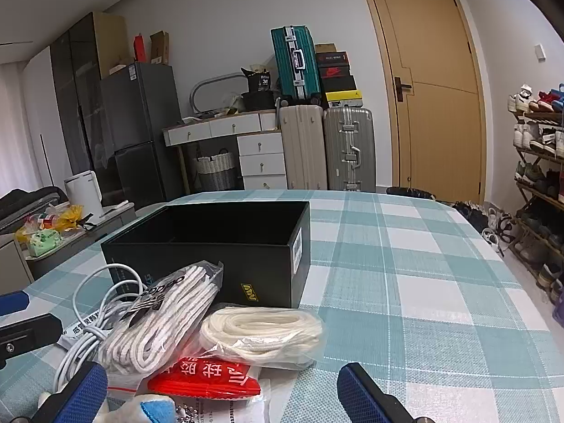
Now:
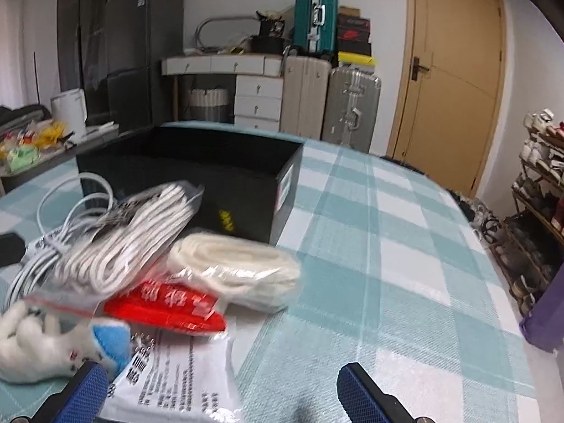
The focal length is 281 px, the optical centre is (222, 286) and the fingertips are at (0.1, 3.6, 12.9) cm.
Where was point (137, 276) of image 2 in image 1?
[173, 354]
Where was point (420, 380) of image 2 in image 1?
[452, 402]
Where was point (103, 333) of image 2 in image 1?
[150, 408]
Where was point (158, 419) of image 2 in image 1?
out of view
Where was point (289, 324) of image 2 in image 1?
[319, 378]
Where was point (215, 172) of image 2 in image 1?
[231, 248]
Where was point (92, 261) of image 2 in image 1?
[131, 345]
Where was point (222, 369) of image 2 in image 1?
out of view
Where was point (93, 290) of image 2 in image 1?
[135, 369]
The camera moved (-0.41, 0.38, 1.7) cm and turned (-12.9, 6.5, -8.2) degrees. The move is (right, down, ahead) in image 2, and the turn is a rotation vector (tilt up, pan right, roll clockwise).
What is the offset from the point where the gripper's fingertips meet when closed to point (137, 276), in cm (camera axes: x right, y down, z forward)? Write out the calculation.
Match in image 1: (173, 354)
Lens distortion: small
Corrected for the turn = (173, 354) rotated by (12.9, -6.5, 8.2) degrees = (136, 281)
Parallax in y = 281 - 276 = 5 px, too small to triangulate
Estimated depth ≈ 14.2 cm
Right of the camera ≈ -4.5 cm
Down from the camera ≈ -0.6 cm
Offset = (right, down, depth) - fingertips = (-4.5, -0.6, 14.2) - (0.1, 3.6, 12.9) = (-4.6, -4.2, 1.3) cm
Between the fingers? no
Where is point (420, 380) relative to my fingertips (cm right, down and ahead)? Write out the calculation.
Match in image 1: (452, 402)
Lens distortion: too large to triangulate
Estimated depth ≈ 14.7 cm
Right of the camera ≈ 13.4 cm
Down from the camera ≈ 6.3 cm
Offset = (right, down, depth) - fingertips = (13.4, 6.3, 14.7) - (0.1, 3.6, 12.9) = (13.3, 2.7, 1.8) cm
Between the fingers? no
